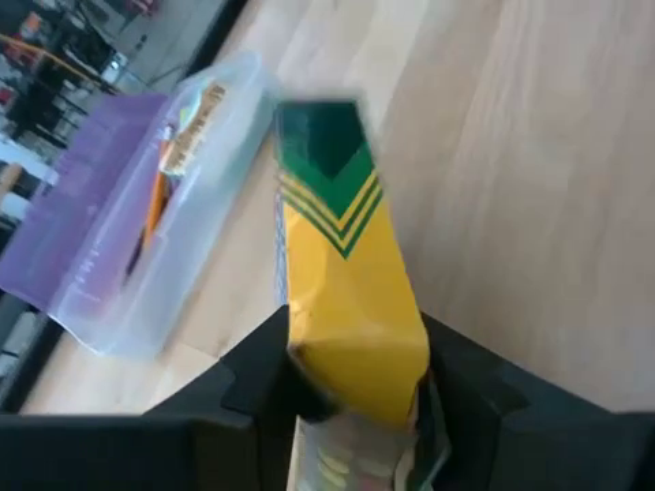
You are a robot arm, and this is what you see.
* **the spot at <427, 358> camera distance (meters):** 0.080
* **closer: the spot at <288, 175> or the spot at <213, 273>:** spot at <288, 175>
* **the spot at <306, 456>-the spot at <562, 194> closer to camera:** spot at <306, 456>
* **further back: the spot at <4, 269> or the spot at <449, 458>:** spot at <4, 269>
